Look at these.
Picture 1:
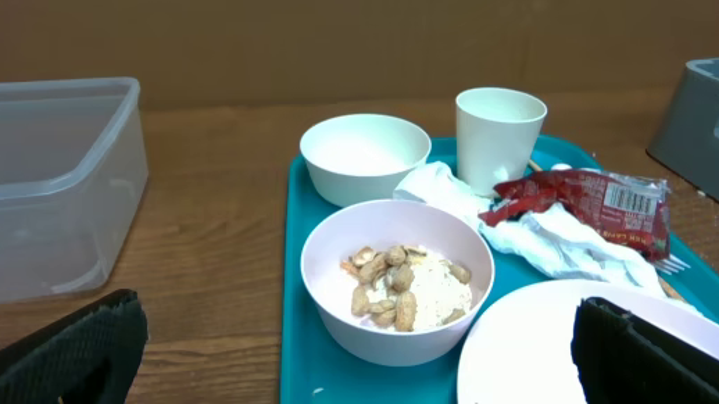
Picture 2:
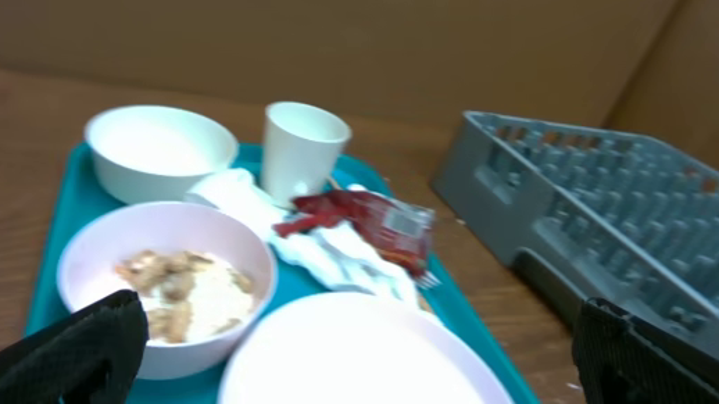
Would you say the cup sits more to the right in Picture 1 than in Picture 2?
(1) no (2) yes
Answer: (2) yes
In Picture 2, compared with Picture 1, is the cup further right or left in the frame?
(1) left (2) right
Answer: (1) left
